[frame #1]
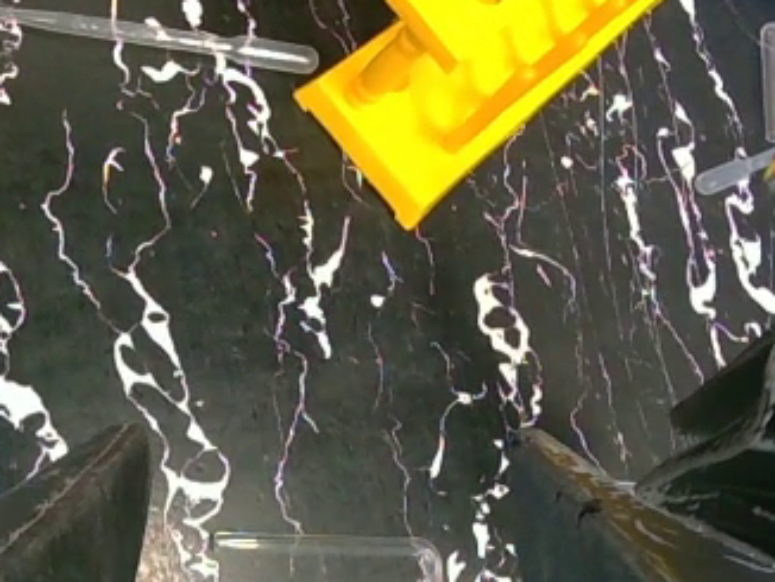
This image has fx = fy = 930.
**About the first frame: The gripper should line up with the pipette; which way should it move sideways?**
left

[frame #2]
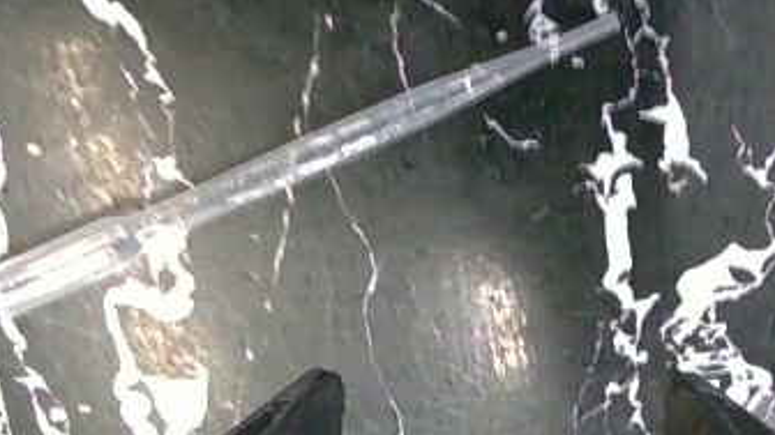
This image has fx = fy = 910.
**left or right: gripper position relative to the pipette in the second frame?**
right

